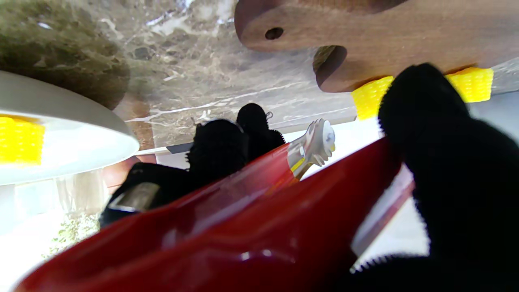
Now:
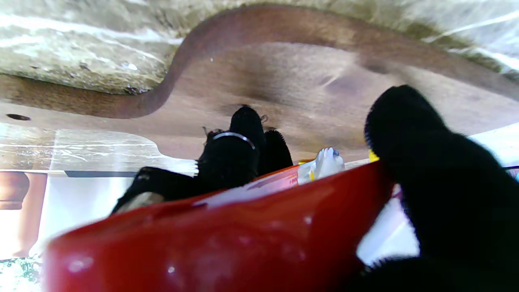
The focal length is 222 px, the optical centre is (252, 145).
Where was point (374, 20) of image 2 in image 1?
out of view
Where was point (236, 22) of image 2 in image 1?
out of view
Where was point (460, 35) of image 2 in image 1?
out of view
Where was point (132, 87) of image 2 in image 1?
out of view
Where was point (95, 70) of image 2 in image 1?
out of view
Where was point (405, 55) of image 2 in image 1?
out of view
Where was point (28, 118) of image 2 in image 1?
[276, 36]
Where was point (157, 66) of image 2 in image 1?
out of view
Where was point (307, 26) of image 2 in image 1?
out of view
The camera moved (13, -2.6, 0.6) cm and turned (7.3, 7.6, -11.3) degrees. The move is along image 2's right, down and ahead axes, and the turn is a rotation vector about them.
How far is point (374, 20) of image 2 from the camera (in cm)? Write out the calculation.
Same point in image 1: out of view, so can't triangulate
Depth ≈ 8.1 cm
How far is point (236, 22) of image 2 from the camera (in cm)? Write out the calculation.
Same point in image 1: out of view, so can't triangulate
Depth ≈ 7.3 cm
